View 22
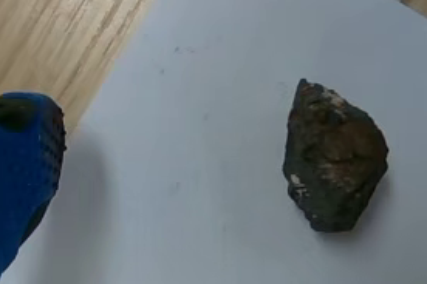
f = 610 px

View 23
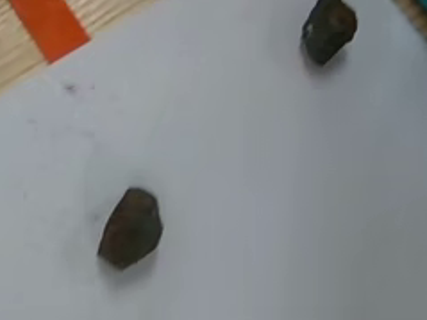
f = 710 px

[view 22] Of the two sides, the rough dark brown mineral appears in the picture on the right.
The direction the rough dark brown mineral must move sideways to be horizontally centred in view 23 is right.
